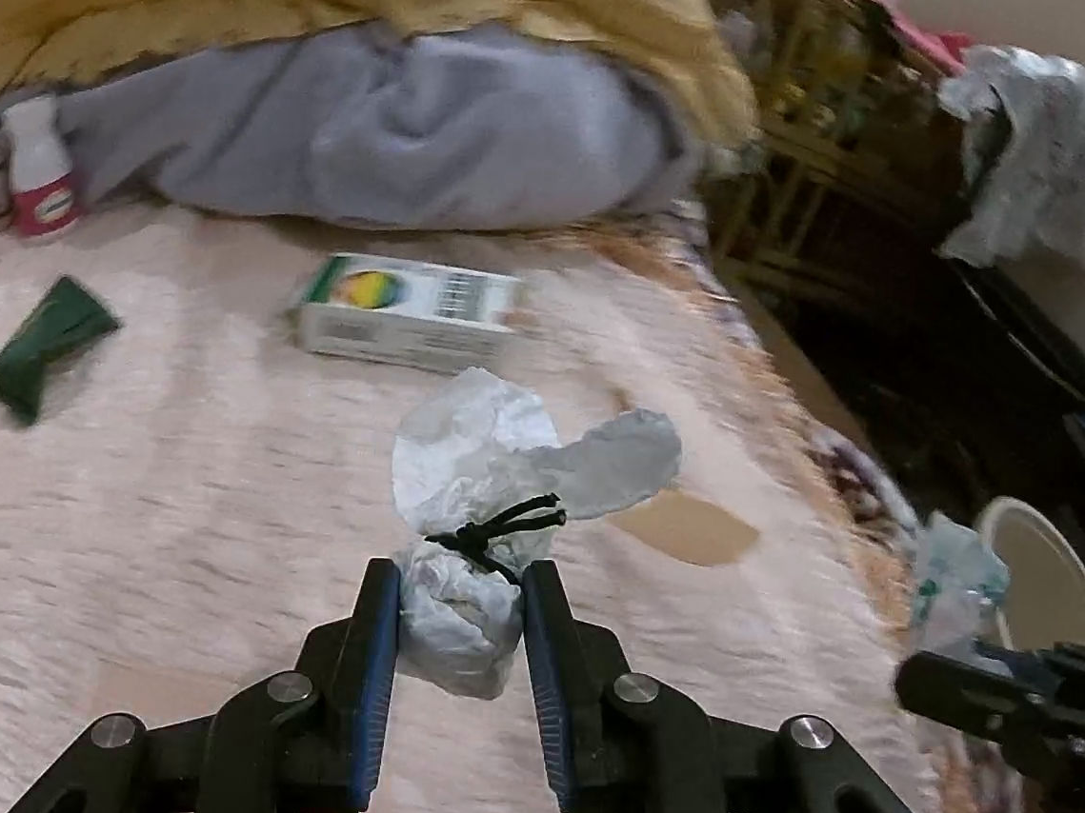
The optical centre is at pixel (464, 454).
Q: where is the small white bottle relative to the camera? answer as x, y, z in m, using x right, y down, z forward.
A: (-0.298, -0.191, 0.306)
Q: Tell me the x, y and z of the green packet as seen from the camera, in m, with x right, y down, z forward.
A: (-0.206, -0.044, 0.241)
